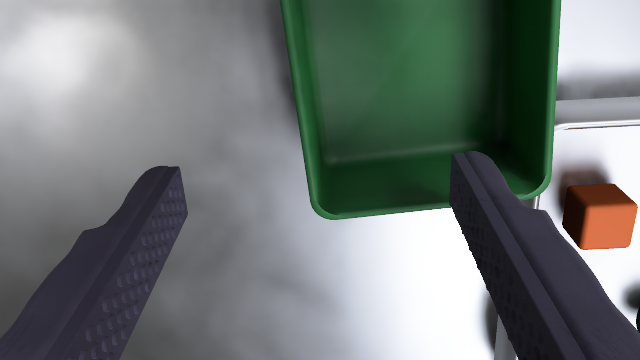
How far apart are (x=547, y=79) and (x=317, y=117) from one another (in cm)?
8.4

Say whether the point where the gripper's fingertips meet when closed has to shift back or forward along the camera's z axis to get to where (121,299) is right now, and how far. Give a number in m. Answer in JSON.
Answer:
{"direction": "back", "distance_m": 0.051}

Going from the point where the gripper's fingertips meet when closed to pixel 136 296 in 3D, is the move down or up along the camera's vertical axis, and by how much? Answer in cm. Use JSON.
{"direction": "down", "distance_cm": 2.5}

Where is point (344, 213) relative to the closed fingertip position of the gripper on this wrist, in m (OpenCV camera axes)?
(0.009, 0.010, 0.019)

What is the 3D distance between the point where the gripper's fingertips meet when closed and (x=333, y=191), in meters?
0.035

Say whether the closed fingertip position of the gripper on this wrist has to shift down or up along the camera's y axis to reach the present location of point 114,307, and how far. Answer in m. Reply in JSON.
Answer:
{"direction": "down", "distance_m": 0.025}

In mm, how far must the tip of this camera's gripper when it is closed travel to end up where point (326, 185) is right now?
37

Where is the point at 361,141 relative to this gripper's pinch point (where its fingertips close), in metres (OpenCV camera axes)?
(0.018, -0.017, 0.051)

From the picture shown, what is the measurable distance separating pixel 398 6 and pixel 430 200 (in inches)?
2.77

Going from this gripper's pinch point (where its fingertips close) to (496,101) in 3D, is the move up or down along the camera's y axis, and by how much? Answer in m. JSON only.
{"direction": "up", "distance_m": 0.031}

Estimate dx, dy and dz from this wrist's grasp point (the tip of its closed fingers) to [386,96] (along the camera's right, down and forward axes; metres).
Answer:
(0.027, -0.033, 0.043)

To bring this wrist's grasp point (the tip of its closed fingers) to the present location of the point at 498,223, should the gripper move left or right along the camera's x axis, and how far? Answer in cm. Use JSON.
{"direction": "right", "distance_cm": 4.1}

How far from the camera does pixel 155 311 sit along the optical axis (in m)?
0.261

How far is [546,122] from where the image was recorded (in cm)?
17.3

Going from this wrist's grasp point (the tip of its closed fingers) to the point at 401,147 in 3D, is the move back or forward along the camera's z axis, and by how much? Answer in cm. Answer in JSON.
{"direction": "forward", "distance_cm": 5.2}

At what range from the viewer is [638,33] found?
0.204 meters

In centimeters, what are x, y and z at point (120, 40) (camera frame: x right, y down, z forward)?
(-7.5, -5.2, 20.7)

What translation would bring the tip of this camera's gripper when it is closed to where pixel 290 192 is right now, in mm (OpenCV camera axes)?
(-11, 4, 65)

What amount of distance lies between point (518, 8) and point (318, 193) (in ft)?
0.302

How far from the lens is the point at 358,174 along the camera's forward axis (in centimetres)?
21.3
